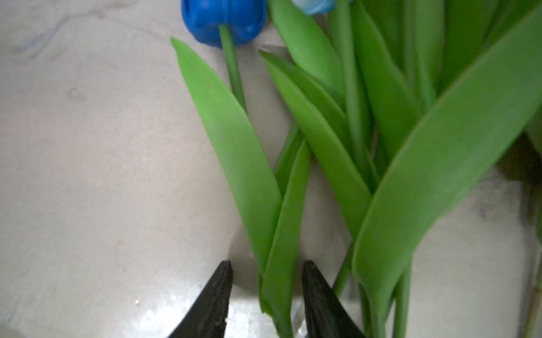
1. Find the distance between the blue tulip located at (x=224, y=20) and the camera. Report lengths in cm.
I'd estimate 7.7 cm.
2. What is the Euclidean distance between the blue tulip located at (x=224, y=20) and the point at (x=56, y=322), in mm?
Looks like 161 mm.
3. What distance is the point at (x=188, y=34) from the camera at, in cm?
That's 9.5 cm.
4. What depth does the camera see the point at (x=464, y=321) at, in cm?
Maybe 10.2 cm.
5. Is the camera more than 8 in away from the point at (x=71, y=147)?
No
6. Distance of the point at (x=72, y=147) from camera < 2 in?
No
